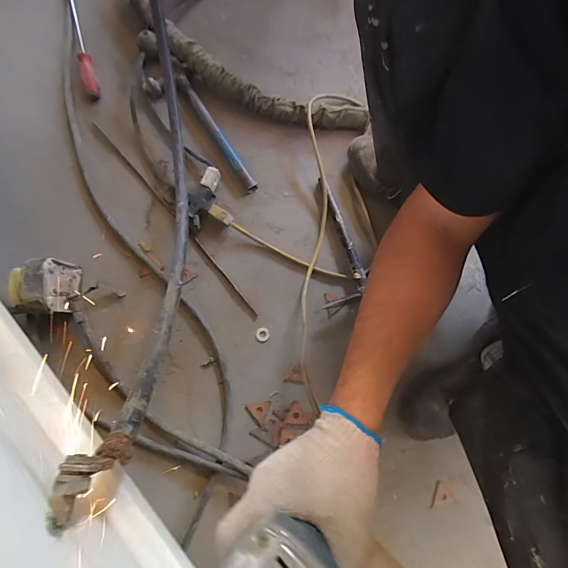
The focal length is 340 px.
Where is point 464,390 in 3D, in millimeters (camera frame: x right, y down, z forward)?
(258, 153, 481)

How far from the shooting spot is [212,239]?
2.072 feet

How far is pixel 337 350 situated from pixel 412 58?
16.83 inches

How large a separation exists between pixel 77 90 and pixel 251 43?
40.7 centimetres

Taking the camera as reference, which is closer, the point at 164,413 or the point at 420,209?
the point at 420,209

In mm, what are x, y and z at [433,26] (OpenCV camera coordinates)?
(107, -184, 250)

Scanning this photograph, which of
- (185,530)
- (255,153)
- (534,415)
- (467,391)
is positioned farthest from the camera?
(255,153)

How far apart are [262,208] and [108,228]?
0.918 feet

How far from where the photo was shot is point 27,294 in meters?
0.52

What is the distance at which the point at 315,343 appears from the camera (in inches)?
22.78

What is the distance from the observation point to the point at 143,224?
2.105 ft

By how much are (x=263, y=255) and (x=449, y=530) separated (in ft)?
1.79

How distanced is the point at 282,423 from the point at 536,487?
0.39 m

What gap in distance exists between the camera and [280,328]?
1.967 feet

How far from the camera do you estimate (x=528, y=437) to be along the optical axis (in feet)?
0.86

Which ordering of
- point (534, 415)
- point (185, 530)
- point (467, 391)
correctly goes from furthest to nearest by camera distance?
point (185, 530)
point (467, 391)
point (534, 415)

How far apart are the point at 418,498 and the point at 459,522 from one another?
0.237 feet

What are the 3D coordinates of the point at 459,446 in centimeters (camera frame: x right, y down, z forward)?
(28.7, 26.6, 54.7)

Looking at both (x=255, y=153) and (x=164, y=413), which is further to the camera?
(x=255, y=153)

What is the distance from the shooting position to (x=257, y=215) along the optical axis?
2.103ft

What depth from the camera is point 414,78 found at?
10.85 inches

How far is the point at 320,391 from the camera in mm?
564
